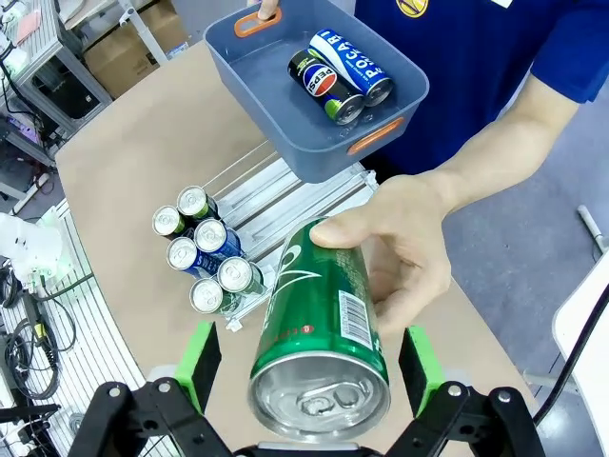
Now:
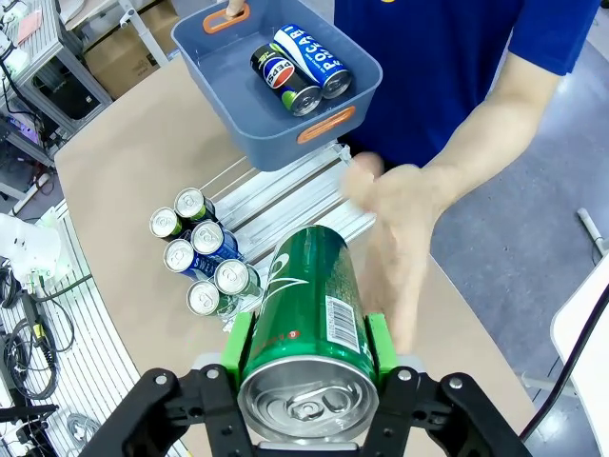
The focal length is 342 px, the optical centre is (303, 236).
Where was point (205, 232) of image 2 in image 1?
[207, 230]
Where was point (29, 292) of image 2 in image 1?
[31, 292]
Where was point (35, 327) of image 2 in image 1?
[37, 326]
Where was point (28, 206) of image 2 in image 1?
[28, 205]
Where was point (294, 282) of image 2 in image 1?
[306, 275]
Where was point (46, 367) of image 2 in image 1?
[47, 367]
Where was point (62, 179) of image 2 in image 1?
[63, 178]
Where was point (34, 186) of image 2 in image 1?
[34, 185]
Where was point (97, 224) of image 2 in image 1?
[99, 223]
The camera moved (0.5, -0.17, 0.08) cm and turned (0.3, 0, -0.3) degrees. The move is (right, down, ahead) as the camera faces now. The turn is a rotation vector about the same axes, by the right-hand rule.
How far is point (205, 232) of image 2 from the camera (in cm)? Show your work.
Match in image 1: (207, 230)
Lens distortion: small
Corrected for the turn = (207, 230) rotated by (-0.3, 0, 0.3) degrees = (207, 231)
Disparity in x = 207 − 205 = 2 px, too small to triangulate
Depth ≈ 50.5 cm
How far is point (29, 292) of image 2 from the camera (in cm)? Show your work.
Match in image 1: (31, 292)
Lens distortion: too large to triangulate
Depth ≈ 74.1 cm
